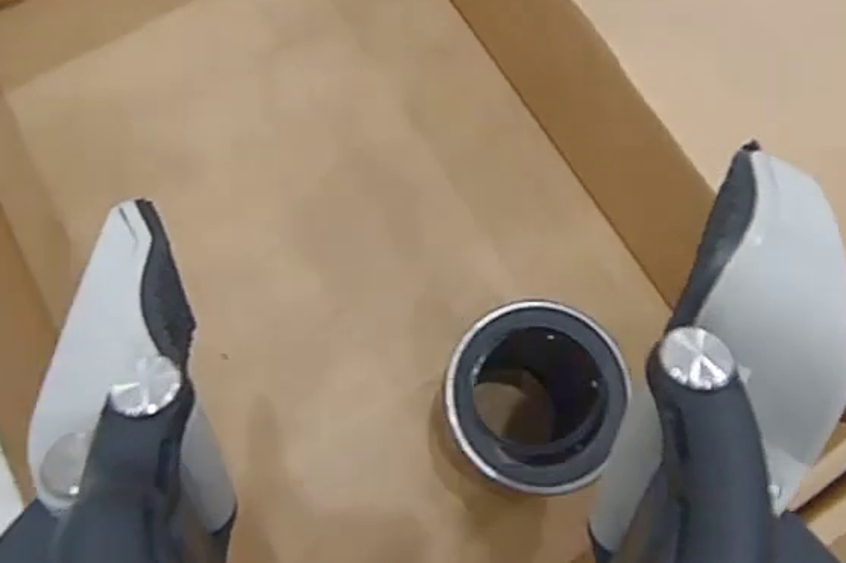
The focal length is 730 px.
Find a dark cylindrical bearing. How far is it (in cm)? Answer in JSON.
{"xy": [565, 372], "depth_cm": 22.4}
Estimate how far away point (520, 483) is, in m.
0.188
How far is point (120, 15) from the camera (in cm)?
31.2
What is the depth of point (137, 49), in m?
0.307
